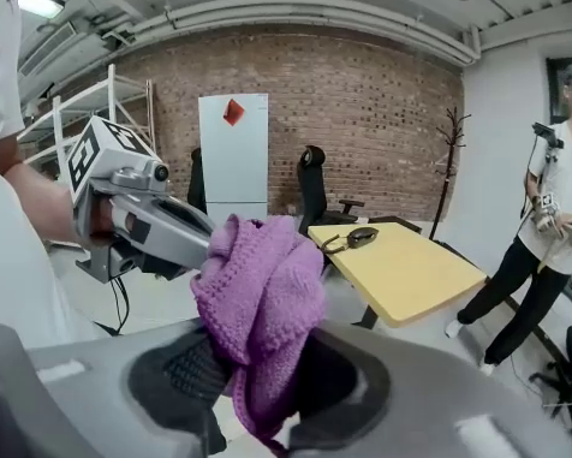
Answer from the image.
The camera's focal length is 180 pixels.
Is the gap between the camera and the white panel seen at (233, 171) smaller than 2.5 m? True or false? True
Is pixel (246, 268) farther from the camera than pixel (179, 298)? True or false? False
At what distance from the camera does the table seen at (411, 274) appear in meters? The depth is 0.56 m.
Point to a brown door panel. I can't see the brown door panel here.
